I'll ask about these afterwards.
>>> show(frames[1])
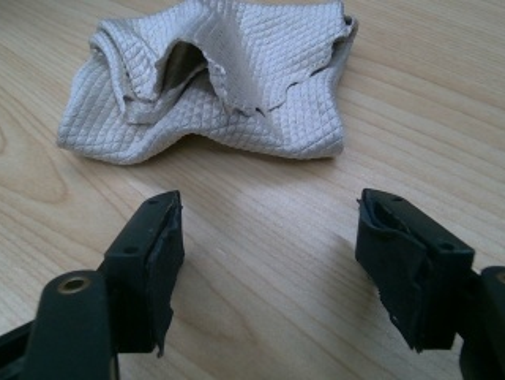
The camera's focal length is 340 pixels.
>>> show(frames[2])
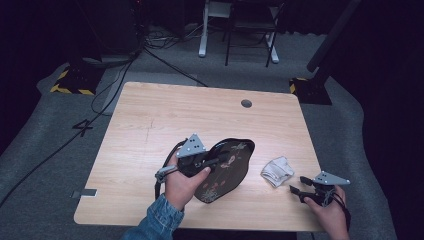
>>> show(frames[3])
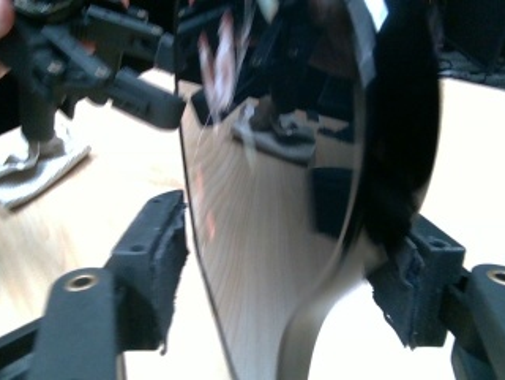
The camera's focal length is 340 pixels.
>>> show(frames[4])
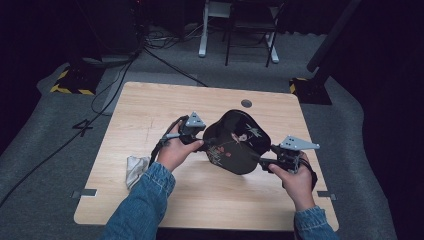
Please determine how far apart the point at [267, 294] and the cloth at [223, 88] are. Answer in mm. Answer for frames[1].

Roughly 60mm.

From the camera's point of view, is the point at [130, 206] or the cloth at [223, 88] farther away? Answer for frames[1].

The point at [130, 206].

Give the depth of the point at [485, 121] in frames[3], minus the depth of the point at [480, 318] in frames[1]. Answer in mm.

300mm.

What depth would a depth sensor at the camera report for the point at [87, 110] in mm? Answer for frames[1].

Roughly 119mm.

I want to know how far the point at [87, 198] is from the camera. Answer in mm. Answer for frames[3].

Roughly 343mm.

